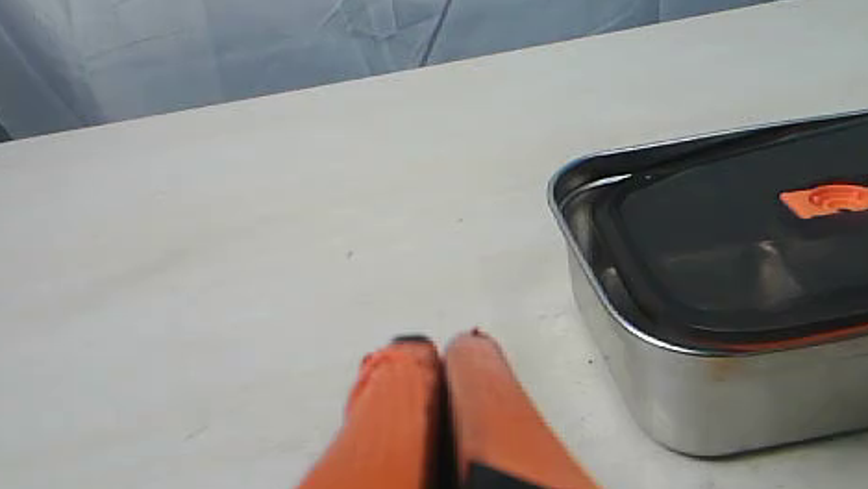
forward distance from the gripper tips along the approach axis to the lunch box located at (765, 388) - 17.0 cm
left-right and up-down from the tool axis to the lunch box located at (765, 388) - 11.5 cm to the right, 11.3 cm down
